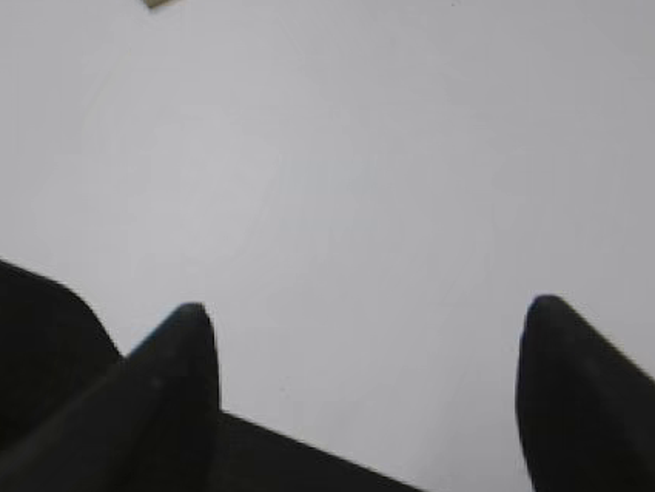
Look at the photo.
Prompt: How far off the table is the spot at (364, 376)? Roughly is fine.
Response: 0.00 m

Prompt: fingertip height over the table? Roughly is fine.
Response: 0.20 m

